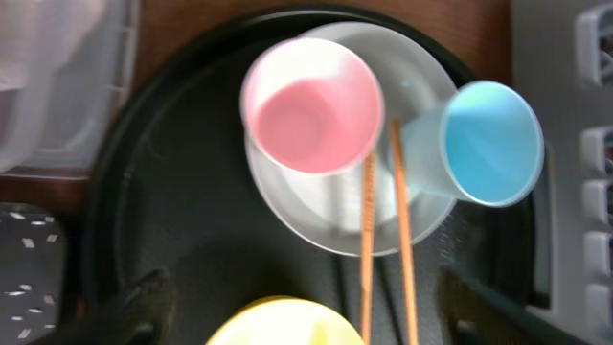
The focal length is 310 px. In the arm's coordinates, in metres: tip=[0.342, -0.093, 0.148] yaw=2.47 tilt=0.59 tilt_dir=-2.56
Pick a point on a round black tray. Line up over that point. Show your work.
Round black tray: at (182, 218)
Where the gripper would land: (267, 234)
Offset right in the image: about -0.065 m
Offset up in the image: about 0.012 m
Image right, in the arm's axes = (cos(yaw), sin(yaw)) = (cos(2.47), sin(2.47)) = (-0.783, 0.622)
Image up, in the arm's axes = (-sin(yaw), cos(yaw)) = (-0.622, -0.783)
Move = offset right * image right + offset up * image up = -0.065 * (-0.783, 0.622) + 0.012 * (-0.622, -0.783) = (0.043, -0.050) m
Goal = tip + move = (0.342, -0.093) + (0.043, -0.050) = (0.385, -0.143) m
Distance to move = sqrt(0.043^2 + (-0.050)^2) = 0.066 m
Lined up before moving (within 0.02 m)? 0.066 >= 0.02, so no
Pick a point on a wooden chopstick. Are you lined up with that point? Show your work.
Wooden chopstick: at (397, 147)
Where the gripper would land: (267, 234)
Offset right in the image: about 0.093 m
Offset up in the image: about 0.068 m
Image right, in the arm's axes = (cos(yaw), sin(yaw)) = (cos(2.47), sin(2.47)) = (-0.783, 0.622)
Image up, in the arm's axes = (-sin(yaw), cos(yaw)) = (-0.622, -0.783)
Move = offset right * image right + offset up * image up = 0.093 * (-0.783, 0.622) + 0.068 * (-0.622, -0.783) = (-0.115, 0.005) m
Goal = tip + move = (0.342, -0.093) + (-0.115, 0.005) = (0.227, -0.088) m
Distance to move = sqrt((-0.115)^2 + 0.005^2) = 0.115 m
Lined up (within 0.02 m)? 0.115 >= 0.02, so no
